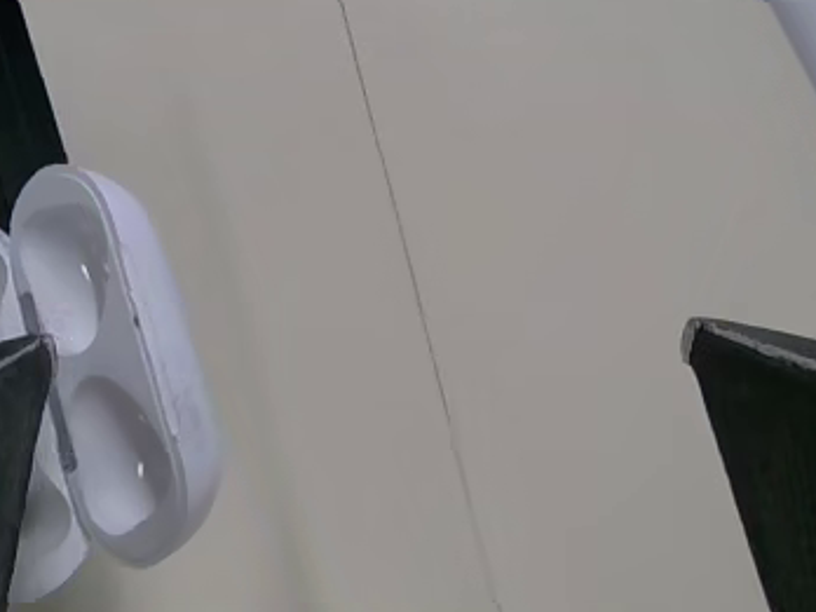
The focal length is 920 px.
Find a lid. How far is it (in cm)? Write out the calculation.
Location: (134, 416)
Opposite edges: (66, 168), (167, 553)
Size in pixels = sqrt((167 - 66)^2 + (553 - 168)^2) = 398 px
Actual size ≈ 4.7 cm
Distance = focal length * actual size / size in pixels = 920 * 4.7 / 398 = 10.9 cm
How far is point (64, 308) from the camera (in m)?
0.12
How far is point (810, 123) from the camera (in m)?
0.59
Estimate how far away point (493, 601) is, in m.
0.29
